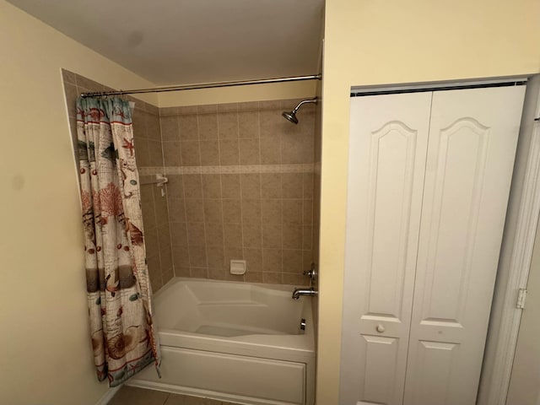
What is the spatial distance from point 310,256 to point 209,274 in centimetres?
112

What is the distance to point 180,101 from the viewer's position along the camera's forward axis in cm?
200

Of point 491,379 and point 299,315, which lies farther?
point 299,315

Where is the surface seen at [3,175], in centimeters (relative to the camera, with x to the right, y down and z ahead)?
(-122, -12, 93)

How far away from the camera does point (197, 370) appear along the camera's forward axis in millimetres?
1484

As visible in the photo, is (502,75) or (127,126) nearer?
(502,75)

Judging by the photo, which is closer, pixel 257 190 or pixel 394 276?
pixel 394 276

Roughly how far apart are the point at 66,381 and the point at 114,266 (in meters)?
0.69

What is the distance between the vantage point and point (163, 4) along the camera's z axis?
954mm

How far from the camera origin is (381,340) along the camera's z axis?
113 centimetres

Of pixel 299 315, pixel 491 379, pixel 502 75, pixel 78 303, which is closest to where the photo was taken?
pixel 502 75

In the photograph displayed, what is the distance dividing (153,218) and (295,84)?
1.81 meters

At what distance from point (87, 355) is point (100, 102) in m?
1.61

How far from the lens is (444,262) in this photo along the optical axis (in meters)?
1.03

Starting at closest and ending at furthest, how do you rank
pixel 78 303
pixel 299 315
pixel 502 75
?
pixel 502 75
pixel 78 303
pixel 299 315

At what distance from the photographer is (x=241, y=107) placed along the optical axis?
193 cm

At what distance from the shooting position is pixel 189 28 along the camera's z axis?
3.70 ft

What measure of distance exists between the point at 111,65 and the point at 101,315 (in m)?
1.74

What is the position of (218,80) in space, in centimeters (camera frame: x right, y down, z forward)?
(-46, -111, 185)

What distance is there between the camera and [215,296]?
219 cm

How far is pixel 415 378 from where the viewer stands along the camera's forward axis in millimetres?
1133

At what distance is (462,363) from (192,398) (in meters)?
1.76

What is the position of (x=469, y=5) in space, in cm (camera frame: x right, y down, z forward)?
(80, -79, 82)
